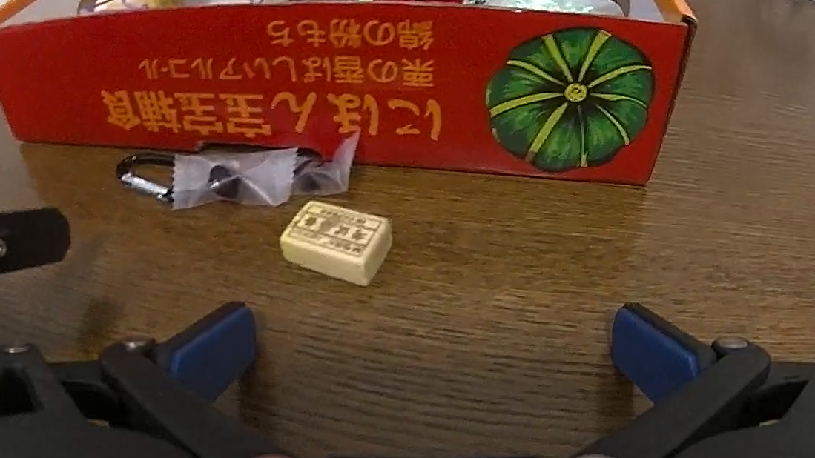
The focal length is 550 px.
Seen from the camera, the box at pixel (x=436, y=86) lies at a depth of nineteen centimetres.
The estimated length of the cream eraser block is three centimetres.
